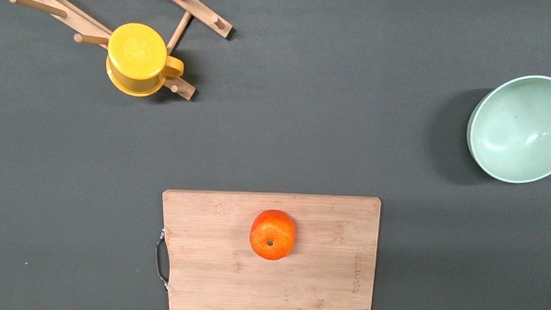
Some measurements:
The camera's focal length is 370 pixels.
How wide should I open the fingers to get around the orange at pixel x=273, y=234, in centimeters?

It measures about 7 centimeters.

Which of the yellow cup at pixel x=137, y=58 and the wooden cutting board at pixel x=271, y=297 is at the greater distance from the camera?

My answer is the wooden cutting board.

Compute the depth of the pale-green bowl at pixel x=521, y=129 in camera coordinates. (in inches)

Close to 20 inches.

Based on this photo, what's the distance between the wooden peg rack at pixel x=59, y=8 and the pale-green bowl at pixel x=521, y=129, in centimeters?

approx 64 centimeters

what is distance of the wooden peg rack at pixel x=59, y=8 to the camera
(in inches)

I'd estimate 19 inches.

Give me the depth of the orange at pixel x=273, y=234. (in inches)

The camera is 20 inches from the orange at pixel x=273, y=234.

